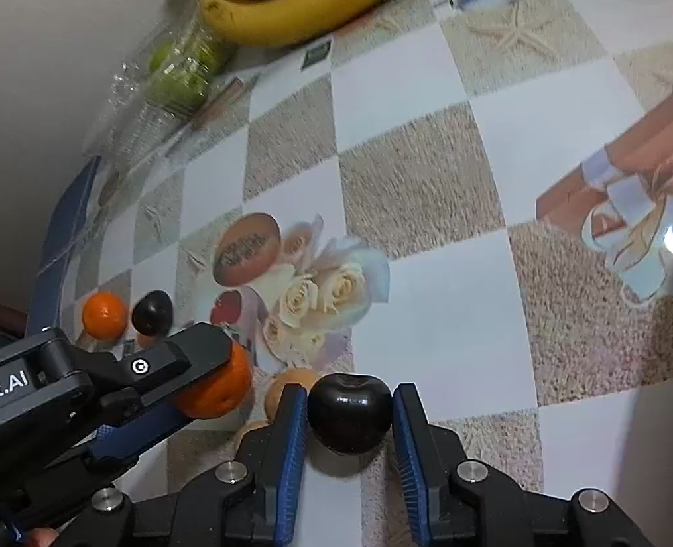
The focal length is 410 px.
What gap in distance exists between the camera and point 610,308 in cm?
10.2

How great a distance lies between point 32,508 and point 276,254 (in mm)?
161

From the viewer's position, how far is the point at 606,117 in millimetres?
116

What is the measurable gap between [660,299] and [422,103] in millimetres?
125

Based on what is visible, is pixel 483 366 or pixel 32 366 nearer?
pixel 32 366

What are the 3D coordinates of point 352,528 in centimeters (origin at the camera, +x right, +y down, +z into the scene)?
(0.5, 9.4, 12.9)

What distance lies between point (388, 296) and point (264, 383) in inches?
2.77

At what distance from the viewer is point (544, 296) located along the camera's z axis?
116mm

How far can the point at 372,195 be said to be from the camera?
16.9cm

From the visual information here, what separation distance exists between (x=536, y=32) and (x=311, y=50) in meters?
0.14

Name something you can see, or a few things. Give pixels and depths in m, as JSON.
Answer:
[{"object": "dark plum", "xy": [349, 413], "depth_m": 0.117}]

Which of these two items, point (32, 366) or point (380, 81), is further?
point (380, 81)

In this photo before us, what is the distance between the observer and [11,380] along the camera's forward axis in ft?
0.21

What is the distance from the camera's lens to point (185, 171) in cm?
27.9

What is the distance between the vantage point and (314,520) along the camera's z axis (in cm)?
13.9

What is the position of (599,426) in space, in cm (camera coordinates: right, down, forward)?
(7.6, 4.4, 9.4)

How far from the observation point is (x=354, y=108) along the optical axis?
7.48 inches

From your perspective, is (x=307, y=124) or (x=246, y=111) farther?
(x=246, y=111)
